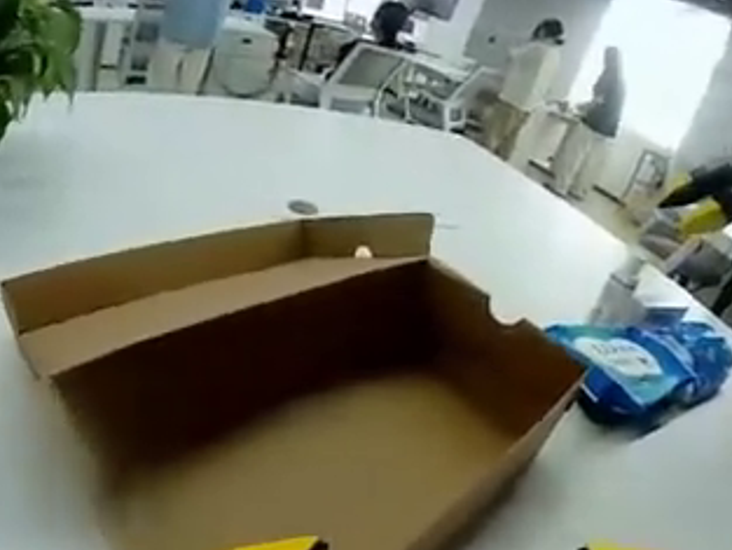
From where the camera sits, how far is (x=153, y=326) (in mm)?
255

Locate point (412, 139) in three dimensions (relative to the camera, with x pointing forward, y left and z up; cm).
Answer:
(112.2, -10.2, 31.8)

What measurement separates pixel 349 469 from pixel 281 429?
51 mm

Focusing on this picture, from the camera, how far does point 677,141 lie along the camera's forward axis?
3.86 metres

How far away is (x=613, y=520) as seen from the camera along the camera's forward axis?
0.30m

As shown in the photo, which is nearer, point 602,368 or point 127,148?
point 602,368

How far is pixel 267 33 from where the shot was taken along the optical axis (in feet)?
8.99

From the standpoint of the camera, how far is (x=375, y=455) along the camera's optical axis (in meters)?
0.31

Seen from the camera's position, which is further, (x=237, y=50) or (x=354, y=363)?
(x=237, y=50)

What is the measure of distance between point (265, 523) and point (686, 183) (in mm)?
480

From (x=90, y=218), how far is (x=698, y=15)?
16.938ft

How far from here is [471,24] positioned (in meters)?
5.12

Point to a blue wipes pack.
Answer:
[637, 370]

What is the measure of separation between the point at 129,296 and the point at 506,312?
38.6cm

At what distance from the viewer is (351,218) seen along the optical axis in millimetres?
444

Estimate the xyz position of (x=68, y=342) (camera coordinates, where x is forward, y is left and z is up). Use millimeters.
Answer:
(241, 170, -33)

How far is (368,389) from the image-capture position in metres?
0.36

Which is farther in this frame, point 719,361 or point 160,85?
point 160,85

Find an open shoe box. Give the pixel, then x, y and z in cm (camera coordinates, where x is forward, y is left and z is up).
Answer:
(314, 389), at (34.6, 3.8, -8.1)
